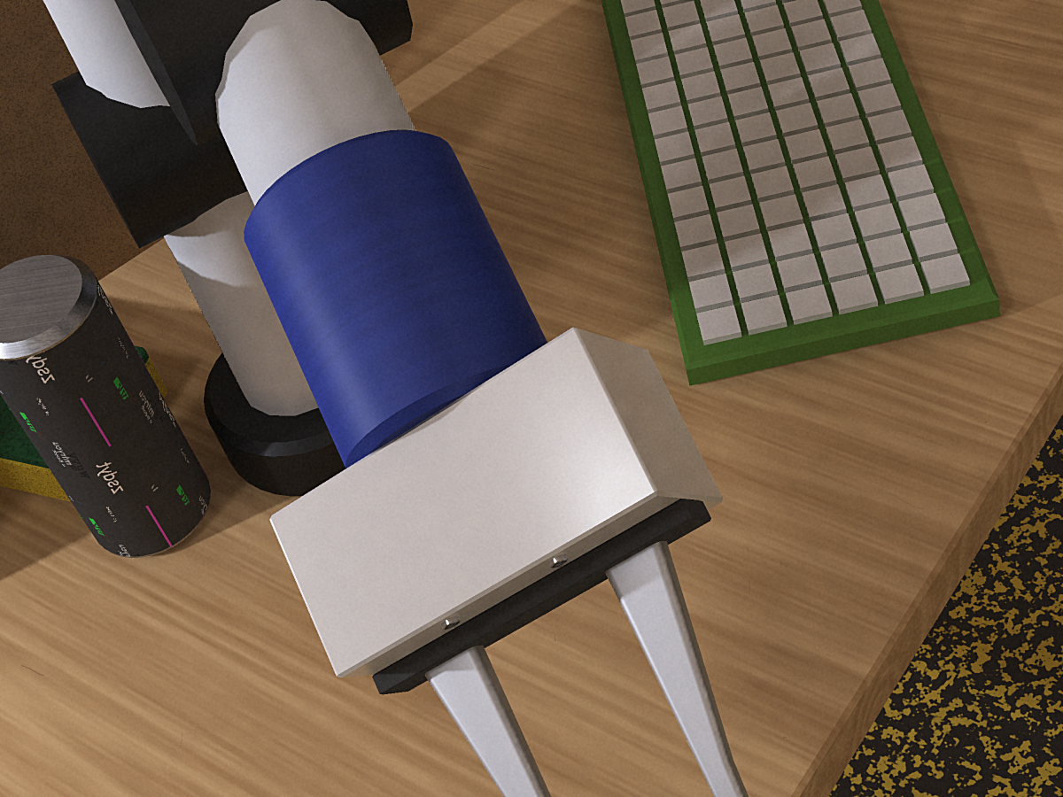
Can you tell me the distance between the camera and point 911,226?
765mm

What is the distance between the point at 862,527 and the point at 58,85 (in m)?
0.338

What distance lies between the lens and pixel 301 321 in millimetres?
480

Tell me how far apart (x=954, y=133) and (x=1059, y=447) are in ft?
2.457

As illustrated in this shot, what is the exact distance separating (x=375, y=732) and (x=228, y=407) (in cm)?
15.9

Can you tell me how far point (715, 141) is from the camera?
0.825m

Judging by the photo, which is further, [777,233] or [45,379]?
[777,233]

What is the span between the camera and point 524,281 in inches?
32.14

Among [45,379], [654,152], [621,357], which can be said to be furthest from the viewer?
[654,152]

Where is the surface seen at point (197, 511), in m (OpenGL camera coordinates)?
(-0.139, -0.047, -0.754)

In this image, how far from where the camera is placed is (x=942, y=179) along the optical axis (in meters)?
0.783

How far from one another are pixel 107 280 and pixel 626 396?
48.4 cm

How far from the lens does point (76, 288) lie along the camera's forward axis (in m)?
0.671

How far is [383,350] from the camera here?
1.522 ft

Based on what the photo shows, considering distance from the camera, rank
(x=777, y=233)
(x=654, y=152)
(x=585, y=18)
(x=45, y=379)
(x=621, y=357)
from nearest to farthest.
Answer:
(x=621, y=357), (x=45, y=379), (x=777, y=233), (x=654, y=152), (x=585, y=18)

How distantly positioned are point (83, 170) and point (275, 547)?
217 mm

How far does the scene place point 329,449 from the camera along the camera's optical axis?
73.6 centimetres

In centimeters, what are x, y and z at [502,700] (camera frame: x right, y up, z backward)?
(-0.8, -7.9, -47.5)

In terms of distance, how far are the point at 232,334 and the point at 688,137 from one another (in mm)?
244

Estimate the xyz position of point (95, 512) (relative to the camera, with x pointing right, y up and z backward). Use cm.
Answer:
(-17.6, -4.6, -73.1)

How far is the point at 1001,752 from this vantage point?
134.1cm

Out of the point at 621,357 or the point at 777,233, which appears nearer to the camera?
the point at 621,357
